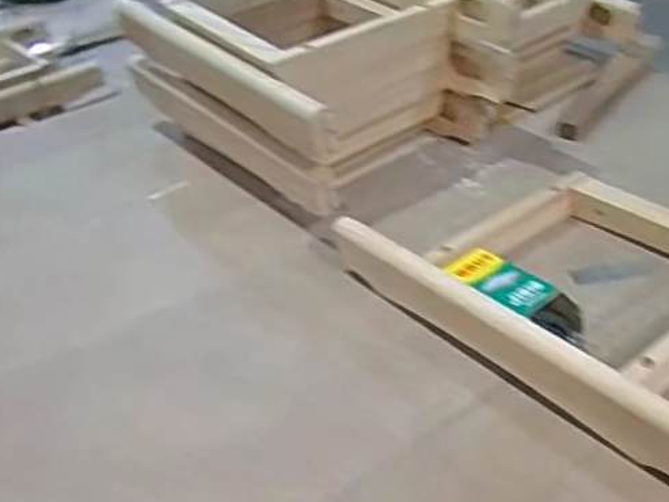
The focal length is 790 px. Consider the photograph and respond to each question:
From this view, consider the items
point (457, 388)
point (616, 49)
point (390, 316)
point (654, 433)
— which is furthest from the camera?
point (616, 49)

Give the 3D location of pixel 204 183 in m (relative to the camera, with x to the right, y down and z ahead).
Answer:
(-0.189, -0.097, 1.173)

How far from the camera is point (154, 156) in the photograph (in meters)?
1.250

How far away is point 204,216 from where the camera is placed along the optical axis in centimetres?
106.4

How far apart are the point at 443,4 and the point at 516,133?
24.3cm

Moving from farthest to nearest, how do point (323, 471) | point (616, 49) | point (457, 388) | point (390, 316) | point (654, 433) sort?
point (616, 49)
point (390, 316)
point (457, 388)
point (323, 471)
point (654, 433)

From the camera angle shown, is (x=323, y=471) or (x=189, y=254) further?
(x=189, y=254)

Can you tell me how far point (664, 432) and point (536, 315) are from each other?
201mm

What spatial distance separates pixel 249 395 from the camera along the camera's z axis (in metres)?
0.771

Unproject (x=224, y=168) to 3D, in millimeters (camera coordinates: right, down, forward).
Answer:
(-162, -121, 1190)

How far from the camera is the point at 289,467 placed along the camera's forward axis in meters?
0.702

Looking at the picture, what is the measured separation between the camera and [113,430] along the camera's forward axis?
0.755 meters

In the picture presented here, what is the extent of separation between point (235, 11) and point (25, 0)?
170.6cm

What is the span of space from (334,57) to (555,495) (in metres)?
0.597

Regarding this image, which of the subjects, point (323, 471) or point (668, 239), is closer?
point (323, 471)

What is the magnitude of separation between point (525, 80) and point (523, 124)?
0.403ft

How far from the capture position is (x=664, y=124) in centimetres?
116.8

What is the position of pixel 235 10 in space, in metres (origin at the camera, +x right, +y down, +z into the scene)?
(-0.145, -0.354, 1.195)

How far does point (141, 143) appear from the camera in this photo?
1.289 metres

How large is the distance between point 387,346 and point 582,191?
13.52 inches

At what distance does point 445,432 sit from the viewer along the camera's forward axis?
0.721 meters

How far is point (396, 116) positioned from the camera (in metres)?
1.131

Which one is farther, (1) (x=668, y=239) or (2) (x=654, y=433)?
(1) (x=668, y=239)
